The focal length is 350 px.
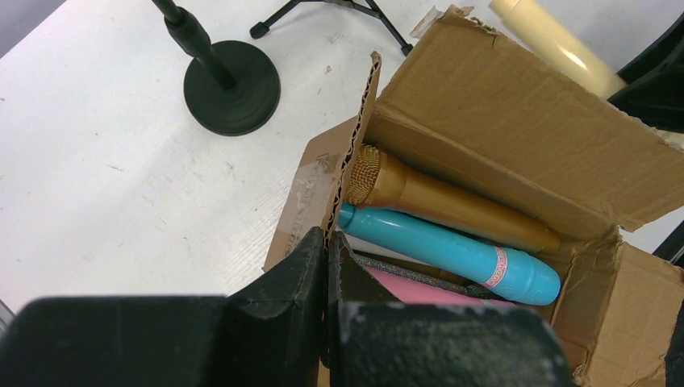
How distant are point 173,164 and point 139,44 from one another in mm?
149

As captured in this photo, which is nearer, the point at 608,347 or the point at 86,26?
the point at 608,347

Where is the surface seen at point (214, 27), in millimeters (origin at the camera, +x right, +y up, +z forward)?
(-149, 203, 412)

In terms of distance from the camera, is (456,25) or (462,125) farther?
(462,125)

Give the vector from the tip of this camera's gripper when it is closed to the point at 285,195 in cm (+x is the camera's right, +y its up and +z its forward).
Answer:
(-5.7, 2.0, 25.2)

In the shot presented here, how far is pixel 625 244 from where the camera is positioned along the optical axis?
0.903 ft

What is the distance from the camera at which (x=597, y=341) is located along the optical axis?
26.8cm

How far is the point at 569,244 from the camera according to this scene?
0.311m

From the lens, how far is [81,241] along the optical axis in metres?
0.395

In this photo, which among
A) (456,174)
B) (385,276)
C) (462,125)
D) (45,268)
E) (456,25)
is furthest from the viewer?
(45,268)

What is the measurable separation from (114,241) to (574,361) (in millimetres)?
469

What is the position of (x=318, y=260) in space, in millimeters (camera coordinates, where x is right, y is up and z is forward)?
(-7, -19, 110)

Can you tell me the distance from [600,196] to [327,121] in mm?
273

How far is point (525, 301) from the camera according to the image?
305 mm

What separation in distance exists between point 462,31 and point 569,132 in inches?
3.64

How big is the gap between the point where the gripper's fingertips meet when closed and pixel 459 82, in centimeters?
10.4

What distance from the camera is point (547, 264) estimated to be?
0.326 meters

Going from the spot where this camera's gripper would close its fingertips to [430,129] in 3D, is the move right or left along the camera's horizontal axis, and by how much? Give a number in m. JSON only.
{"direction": "right", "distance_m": 0.058}

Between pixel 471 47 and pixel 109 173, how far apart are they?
0.408 metres

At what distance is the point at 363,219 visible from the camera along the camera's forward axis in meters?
0.264

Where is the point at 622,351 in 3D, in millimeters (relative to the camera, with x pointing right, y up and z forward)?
(220, -120, 269)

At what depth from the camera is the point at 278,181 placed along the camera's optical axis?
1.321 ft

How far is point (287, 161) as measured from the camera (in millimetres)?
404

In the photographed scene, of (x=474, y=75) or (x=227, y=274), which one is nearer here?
(x=474, y=75)

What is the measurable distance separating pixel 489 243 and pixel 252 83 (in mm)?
297

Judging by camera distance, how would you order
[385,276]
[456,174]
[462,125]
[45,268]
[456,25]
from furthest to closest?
[45,268]
[385,276]
[456,174]
[462,125]
[456,25]

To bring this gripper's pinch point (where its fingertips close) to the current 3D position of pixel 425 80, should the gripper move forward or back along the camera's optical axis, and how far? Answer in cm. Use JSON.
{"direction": "forward", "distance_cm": 2.9}
